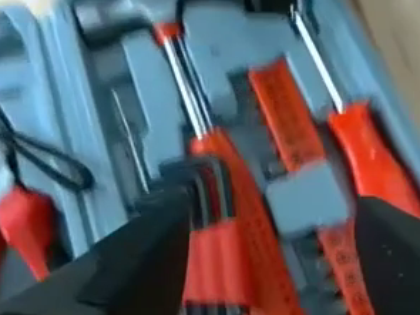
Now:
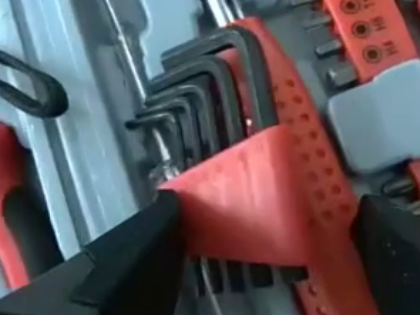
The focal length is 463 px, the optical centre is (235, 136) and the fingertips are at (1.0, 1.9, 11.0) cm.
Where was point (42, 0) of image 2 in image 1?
[77, 111]
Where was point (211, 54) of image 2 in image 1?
[195, 166]
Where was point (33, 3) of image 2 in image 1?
[71, 113]
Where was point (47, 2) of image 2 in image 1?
[81, 112]
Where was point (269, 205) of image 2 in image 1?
[227, 262]
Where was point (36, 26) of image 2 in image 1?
[72, 128]
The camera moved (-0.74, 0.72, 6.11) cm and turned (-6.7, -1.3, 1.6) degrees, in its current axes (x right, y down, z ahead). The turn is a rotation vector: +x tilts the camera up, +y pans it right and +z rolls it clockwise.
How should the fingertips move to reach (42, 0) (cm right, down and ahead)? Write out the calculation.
Match in image 1: (77, 111)
Lens distortion: small
Corrected for the turn = (77, 111) rotated by (6.7, 1.3, -1.6) degrees = (85, 61)
Shift in y = 61 - 0 = 61 px
Pixels from centre = 61 - 136 = -75 px
Depth = (focal length · move down - pixels from centre · move ahead) / shift = (463 · 0.72 - (-75) · 6.11) / 61 = (333.36 - (-458.25)) / 61 = 791.61 / 61 = 13.0 cm
Right of the camera = (x - centre x) · depth / focal length = (42 - 235) · 13.0 / 463 = -5.4 cm
Down from the camera = (y - centre y) · depth / focal length = (0 - 136) · 13.0 / 463 = -3.8 cm
Offset = (right, down, depth) - fingertips = (-5.4, -3.8, 13.0) - (1.0, 1.9, 11.0) = (-6.4, -5.7, 2.0) cm
Is that point where the fingertips would close? no
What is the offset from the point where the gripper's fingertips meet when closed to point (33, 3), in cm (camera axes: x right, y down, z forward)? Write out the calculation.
Match in image 1: (71, 113)
Lens distortion: small
Corrected for the turn = (71, 113) rotated by (6.7, 1.3, -1.6) degrees = (79, 63)
Shift in y = 63 - 3 = 60 px
Pixels from centre = 63 - 136 = -73 px
Depth = (focal length · move down - pixels from centre · move ahead) / shift = (463 · 0.72 - (-73) · 6.11) / 60 = (333.36 - (-446.03)) / 60 = 779.39 / 60 = 13.0 cm
Right of the camera = (x - centre x) · depth / focal length = (33 - 235) · 13.0 / 463 = -5.7 cm
Down from the camera = (y - centre y) · depth / focal length = (3 - 136) · 13.0 / 463 = -3.7 cm
Offset = (right, down, depth) - fingertips = (-5.7, -3.7, 13.0) - (1.0, 1.9, 11.0) = (-6.7, -5.6, 2.0) cm
Is that point where the fingertips would close? no
